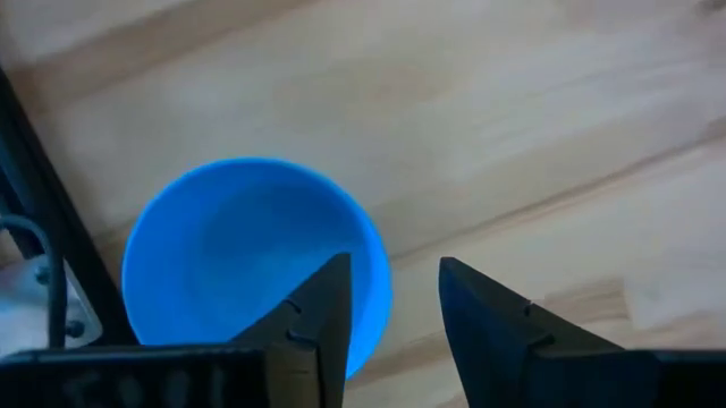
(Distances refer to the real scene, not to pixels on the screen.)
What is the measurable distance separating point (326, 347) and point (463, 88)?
6.70 inches

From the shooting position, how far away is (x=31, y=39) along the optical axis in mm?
187

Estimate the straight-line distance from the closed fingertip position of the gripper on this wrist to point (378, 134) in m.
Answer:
0.11

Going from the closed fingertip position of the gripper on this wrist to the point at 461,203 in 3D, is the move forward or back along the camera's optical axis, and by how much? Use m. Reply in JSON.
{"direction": "forward", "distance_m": 0.101}

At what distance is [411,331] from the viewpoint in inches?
8.86

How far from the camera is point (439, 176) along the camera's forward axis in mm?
207

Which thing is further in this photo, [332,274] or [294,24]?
[294,24]

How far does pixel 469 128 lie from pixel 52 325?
0.781ft

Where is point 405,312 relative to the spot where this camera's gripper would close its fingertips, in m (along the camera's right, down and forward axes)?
(0.014, 0.044, 0.113)

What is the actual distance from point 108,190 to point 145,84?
2.48 inches

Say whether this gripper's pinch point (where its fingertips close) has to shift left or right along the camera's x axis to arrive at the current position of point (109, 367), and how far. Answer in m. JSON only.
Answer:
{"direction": "left", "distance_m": 0.035}

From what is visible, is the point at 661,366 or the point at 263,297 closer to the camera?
the point at 661,366

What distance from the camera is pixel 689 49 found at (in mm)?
199

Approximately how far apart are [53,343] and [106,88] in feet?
0.44

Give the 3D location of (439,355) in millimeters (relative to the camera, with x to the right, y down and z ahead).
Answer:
(46, 92, 229)

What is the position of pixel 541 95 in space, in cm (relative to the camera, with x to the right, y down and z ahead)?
(9.7, -6.1, 20.1)

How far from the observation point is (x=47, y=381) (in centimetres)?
3.6

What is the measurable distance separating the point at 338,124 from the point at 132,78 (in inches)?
4.38

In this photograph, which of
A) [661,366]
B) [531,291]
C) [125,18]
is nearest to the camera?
[661,366]

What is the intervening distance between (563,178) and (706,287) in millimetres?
120

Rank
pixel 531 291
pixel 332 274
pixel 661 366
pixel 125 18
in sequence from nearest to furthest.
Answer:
pixel 661 366
pixel 332 274
pixel 125 18
pixel 531 291

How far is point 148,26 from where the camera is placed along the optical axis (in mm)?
188

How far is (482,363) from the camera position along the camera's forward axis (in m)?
0.08

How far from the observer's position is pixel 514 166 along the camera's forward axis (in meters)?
0.21

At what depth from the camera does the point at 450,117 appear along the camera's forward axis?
0.661 feet

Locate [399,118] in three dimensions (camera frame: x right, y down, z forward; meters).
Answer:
(0.018, -0.049, 0.201)

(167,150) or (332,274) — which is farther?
(167,150)
